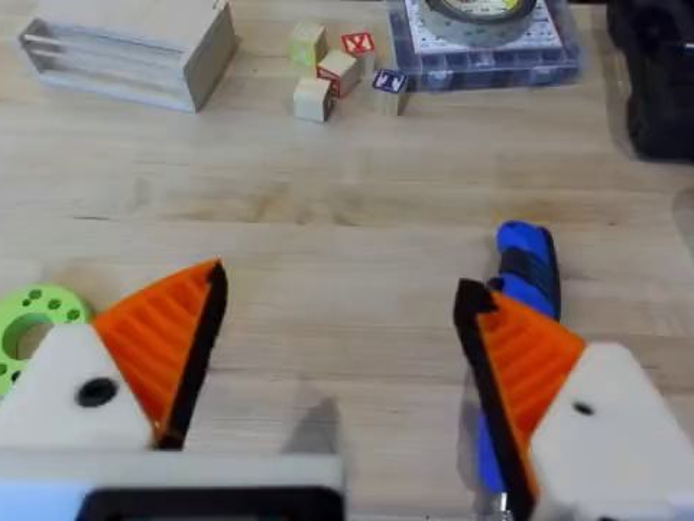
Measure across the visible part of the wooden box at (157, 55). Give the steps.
Real size ≈ 20.2 cm
Opposite edges: (26, 55), (230, 55)
Size in the image = 230 − 26 = 204 px
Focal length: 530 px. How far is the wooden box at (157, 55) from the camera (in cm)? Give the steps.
Depth = focal length × real size / size in the image = 530 × 20.2 / 204 = 52.5 cm
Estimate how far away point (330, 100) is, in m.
0.518
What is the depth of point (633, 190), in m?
0.476
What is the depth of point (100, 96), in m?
0.544
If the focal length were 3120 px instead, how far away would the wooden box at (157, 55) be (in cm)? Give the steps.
Depth = focal length × real size / size in the image = 3120 × 20.2 / 204 = 308.9 cm
